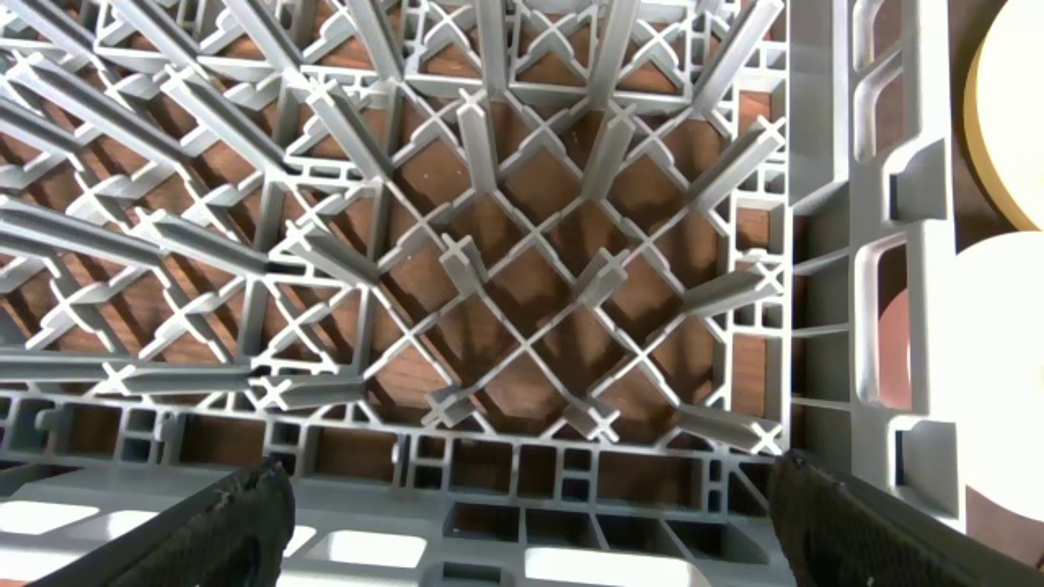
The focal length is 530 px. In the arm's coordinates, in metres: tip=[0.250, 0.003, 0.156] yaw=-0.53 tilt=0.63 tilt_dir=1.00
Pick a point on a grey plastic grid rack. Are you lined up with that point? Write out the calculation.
Grey plastic grid rack: pixel (103, 57)
Going straight down, the gripper lands at: (513, 421)
Gap right in the image ≈ -0.217 m
Gap up in the image ≈ 0.185 m
Image right, in the arm's axes = (cos(yaw), sin(yaw)) = (cos(-0.53), sin(-0.53)) = (0.863, -0.506)
Image up, in the arm's axes = (-sin(yaw), cos(yaw)) = (0.506, 0.863)
Move = gap right * image right + gap up * image up = -0.217 * (0.863, -0.506) + 0.185 * (0.506, 0.863) = (-0.094, 0.269) m
Target = tip + move = (0.250, 0.003) + (-0.094, 0.269) = (0.156, 0.272) m
Distance to move = sqrt((-0.094)^2 + 0.269^2) = 0.285 m
Lined up (within 0.02 m)? 0.285 >= 0.02, so no
